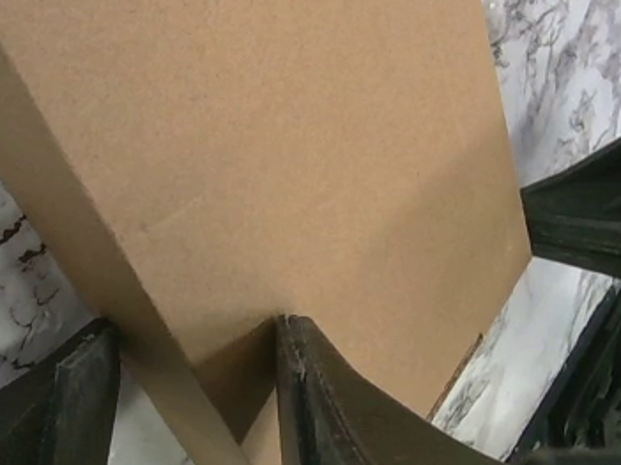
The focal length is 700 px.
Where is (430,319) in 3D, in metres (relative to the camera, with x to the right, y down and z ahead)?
(0.033, 0.024, 0.196)

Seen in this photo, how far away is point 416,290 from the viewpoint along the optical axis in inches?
7.39

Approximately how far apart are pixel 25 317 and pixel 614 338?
14.88 inches

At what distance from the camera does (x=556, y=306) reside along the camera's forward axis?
0.368 meters

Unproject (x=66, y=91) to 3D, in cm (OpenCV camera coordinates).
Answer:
(-3.7, -2.1, 10.1)

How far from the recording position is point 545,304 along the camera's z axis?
14.03 inches

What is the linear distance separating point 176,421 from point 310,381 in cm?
6.7

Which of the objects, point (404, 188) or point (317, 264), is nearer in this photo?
point (317, 264)

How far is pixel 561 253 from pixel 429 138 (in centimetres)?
9.4

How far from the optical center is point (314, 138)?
14.7 cm

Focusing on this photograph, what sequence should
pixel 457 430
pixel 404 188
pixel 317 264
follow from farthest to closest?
1. pixel 457 430
2. pixel 404 188
3. pixel 317 264

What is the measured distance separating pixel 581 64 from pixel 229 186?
274 millimetres

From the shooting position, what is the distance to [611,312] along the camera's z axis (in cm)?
43.2

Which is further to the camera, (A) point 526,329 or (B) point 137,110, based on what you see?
(A) point 526,329

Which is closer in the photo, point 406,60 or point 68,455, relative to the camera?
point 68,455

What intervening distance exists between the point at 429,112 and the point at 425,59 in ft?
0.044

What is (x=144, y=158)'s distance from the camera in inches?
4.48

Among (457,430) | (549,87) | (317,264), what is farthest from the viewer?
(549,87)

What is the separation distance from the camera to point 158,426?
16.3 cm

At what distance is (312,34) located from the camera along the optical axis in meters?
0.142

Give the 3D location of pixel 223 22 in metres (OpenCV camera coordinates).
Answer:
(-0.016, -0.038, 0.124)

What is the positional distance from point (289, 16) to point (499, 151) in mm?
101

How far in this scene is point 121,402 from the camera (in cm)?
15.4
